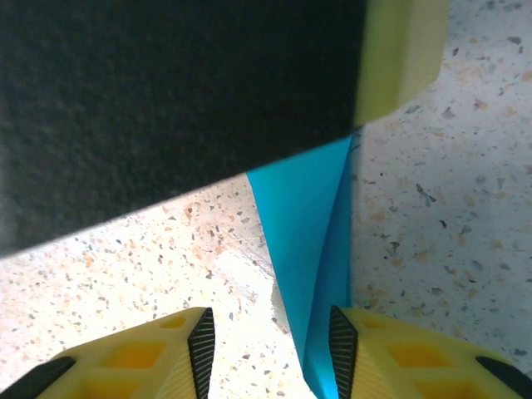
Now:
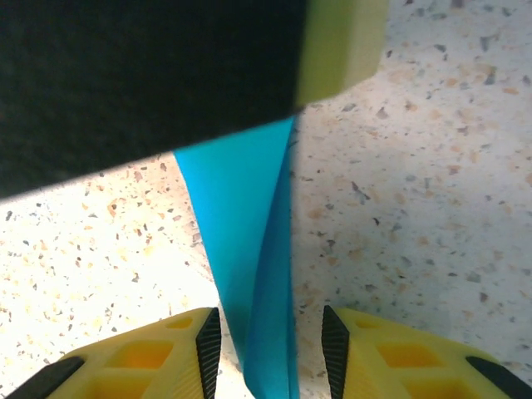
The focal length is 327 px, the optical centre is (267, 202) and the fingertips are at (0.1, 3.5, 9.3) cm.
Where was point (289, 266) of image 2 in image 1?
[349, 267]
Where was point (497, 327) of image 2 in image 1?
out of view
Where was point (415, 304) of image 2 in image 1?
[488, 310]
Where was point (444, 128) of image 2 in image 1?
[519, 125]
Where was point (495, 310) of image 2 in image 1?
out of view
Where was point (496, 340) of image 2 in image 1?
out of view
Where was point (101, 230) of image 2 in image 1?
[179, 231]
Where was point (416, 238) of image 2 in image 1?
[489, 241]
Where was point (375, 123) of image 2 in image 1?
[441, 124]
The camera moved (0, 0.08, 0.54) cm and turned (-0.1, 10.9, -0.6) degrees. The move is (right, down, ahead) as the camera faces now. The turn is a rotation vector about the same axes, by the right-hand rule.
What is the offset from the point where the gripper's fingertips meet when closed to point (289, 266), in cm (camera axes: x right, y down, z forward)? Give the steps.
Match in image 1: (349, 267)
Lens distortion: small
With the camera's turn undone = (349, 267) rotated by (0.1, -10.9, 0.6) degrees = (284, 265)
Shift in x = 284 - 289 = -5 px, too small to triangulate
Depth by eye ≈ 9.7 cm
Right of the camera = (x - centre x) · depth / focal length = (289 - 267) · 9.7 / 327 = 0.7 cm
Down from the camera = (y - centre y) · depth / focal length = (266 - 202) · 9.7 / 327 = 1.9 cm
From the fingertips = (right, down, depth) - fingertips = (0.7, 1.9, 9.7) - (0.1, 3.5, 9.3) = (0.6, -1.6, 0.4) cm
Would the fingertips close on that exact spot? maybe
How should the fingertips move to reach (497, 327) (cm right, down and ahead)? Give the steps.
Match in image 1: out of view, so can't triangulate
Depth by eye ≈ 8.5 cm
Right of the camera = (x - centre x) · depth / focal length = (497 - 267) · 8.5 / 327 = 6.0 cm
Down from the camera = (y - centre y) · depth / focal length = (327 - 202) · 8.5 / 327 = 3.2 cm
From the fingertips = (right, down, depth) - fingertips = (6.0, 3.2, 8.5) - (0.1, 3.5, 9.3) = (5.9, -0.3, -0.8) cm
Would the fingertips close on that exact spot? no
